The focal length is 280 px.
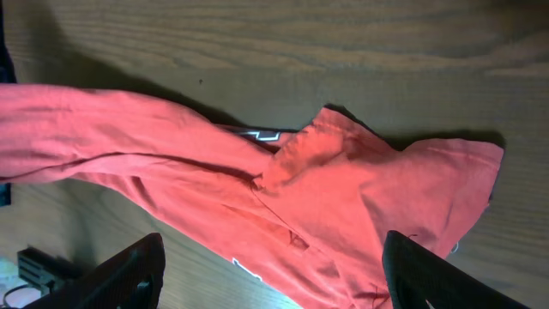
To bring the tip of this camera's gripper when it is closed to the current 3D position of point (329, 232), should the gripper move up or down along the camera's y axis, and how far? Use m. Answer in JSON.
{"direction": "down", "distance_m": 0.042}

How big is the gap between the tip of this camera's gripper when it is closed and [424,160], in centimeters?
18.9

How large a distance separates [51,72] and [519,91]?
2.173ft

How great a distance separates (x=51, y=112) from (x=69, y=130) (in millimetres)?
38

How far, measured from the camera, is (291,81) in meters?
0.309

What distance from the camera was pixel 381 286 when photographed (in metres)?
0.248

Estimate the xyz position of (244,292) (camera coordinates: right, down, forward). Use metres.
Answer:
(-0.036, 0.186, 0.370)

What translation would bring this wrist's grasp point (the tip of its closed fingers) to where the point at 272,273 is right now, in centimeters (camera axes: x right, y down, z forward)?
(0.1, 11.2, 24.4)

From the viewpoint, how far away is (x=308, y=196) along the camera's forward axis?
0.914 ft

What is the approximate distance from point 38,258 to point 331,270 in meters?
0.611

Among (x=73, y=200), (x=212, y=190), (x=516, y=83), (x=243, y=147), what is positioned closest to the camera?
(x=516, y=83)

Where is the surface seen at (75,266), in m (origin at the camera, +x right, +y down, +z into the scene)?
(-0.378, 0.219, 0.531)

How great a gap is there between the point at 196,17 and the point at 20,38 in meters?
0.415

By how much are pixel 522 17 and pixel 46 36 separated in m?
0.661

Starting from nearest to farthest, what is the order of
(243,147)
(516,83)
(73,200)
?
(516,83) < (243,147) < (73,200)

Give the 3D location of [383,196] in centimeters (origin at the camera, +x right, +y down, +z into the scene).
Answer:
(9.7, 3.7, 24.0)

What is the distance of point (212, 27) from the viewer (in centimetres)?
34.3

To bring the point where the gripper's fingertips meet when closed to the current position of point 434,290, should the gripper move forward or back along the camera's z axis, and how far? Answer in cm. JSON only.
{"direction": "back", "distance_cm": 2.8}

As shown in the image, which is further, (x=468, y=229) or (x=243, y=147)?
(x=243, y=147)

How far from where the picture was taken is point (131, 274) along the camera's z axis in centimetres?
7.4

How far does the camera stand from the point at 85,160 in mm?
420

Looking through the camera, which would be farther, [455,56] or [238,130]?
[238,130]

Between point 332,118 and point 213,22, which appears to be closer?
point 332,118

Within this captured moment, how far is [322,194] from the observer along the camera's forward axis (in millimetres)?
271

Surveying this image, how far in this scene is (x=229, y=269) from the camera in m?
0.377

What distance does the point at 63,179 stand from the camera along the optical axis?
51.6 centimetres

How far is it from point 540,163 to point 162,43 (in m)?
0.431
